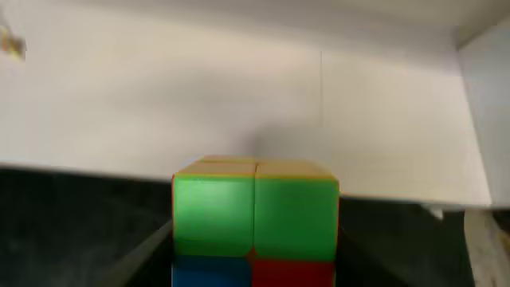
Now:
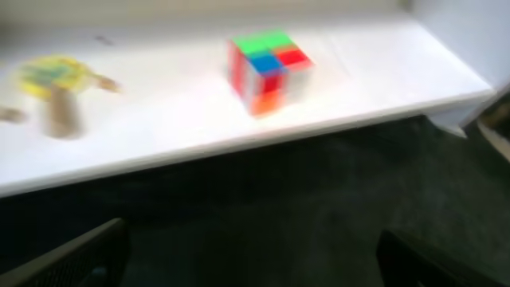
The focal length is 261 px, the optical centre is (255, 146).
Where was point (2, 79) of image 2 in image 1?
out of view
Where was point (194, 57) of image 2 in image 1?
[160, 52]
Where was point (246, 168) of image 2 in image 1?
hidden
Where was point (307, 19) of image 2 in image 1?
[317, 45]
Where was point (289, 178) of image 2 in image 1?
hidden
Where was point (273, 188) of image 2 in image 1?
hidden
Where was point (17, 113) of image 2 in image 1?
out of view
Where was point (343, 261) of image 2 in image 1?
out of view
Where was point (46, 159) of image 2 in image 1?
out of view
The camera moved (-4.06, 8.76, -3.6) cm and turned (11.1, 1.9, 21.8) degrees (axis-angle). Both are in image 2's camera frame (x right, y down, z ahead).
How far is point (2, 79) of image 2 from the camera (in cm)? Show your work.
In image 1: out of view, so can't triangulate
Depth ≈ 22.3 cm
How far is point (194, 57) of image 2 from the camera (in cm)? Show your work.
In image 1: (160, 52)
Lens distortion: small
With the camera's turn undone = (160, 52) rotated by (-11.1, -1.9, -21.8) degrees = (135, 146)
Disparity in y = 146 - 57 = 89 px
Pixels from centre = 146 - 146 = 0 px
Depth = (focal length × move down - pixels from centre × move ahead) / disparity = (261 × 8.76 - 0 × (-3.6)) / 89 = (2286.36 - 0) / 89 = 2286.36 / 89 = 25.7 cm
